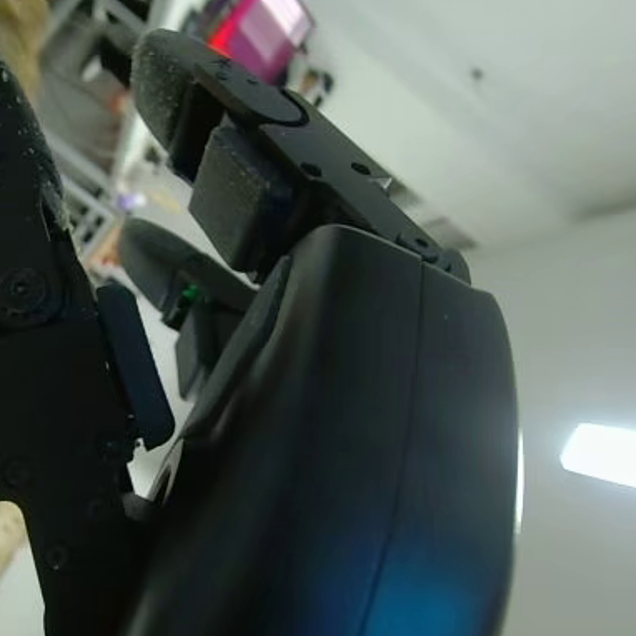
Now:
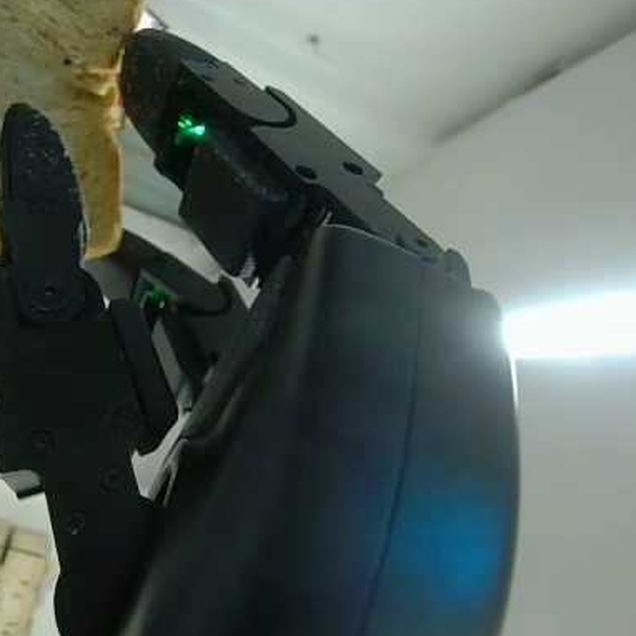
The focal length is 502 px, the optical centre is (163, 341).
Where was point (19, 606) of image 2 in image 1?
[5, 539]
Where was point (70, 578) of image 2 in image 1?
on the gripper
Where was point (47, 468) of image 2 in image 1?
on the gripper
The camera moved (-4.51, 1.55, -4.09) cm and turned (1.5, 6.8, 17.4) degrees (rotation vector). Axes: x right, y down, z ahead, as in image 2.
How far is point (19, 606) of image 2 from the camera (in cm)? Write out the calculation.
In image 1: (5, 539)
Lens distortion: small
Without the rotation = (5, 539) rotated by (-1.5, -6.8, -17.4) degrees = (9, 612)
Disparity in x = 9 - 19 = -10 px
Pixels from centre = 9 - 163 = -154 px
Depth = (focal length × move right - pixels from centre × move ahead) / disparity = (502 × (-4.51) - (-154) × (-4.09)) / (-10) = (-2264.02 - 629.86) / (-10) = -2893.88 / (-10) = 289.4 cm
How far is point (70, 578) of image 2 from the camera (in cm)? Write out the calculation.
In image 1: it moves with the camera, so can't triangulate
Depth ≈ 6.8 cm
